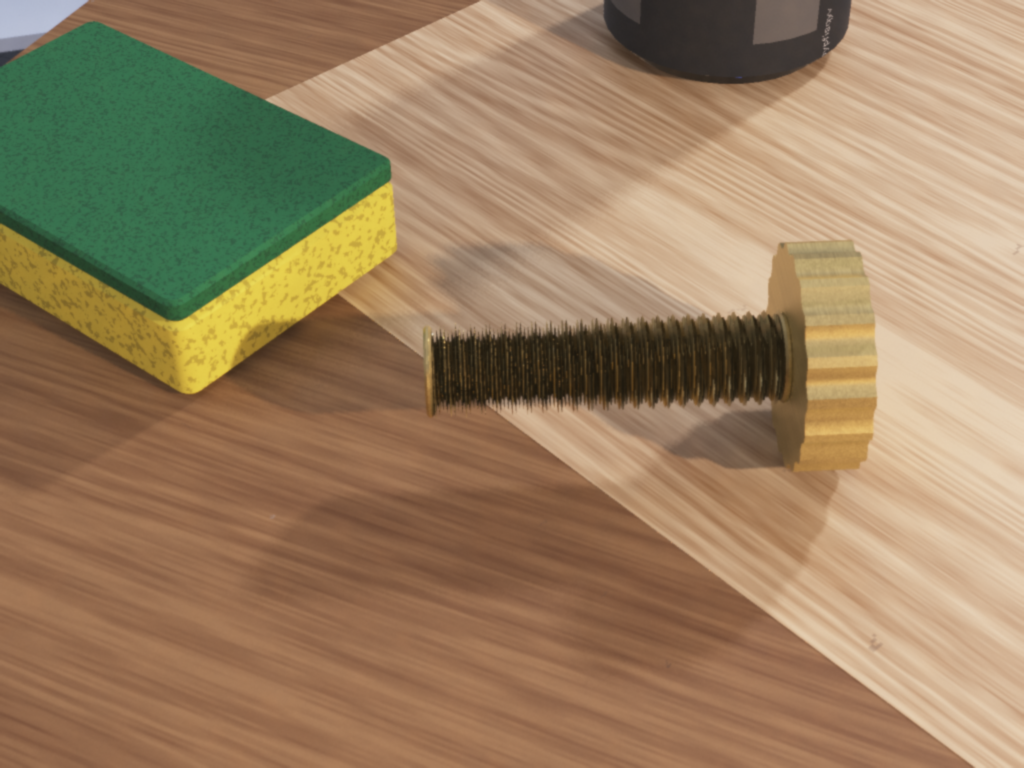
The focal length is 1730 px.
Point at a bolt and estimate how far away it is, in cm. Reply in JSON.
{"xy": [701, 360], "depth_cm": 35.2}
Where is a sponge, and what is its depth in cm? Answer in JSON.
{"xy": [175, 205], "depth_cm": 39.7}
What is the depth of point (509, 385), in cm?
35.4
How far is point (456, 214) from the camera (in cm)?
44.1
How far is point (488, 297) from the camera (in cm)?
41.5
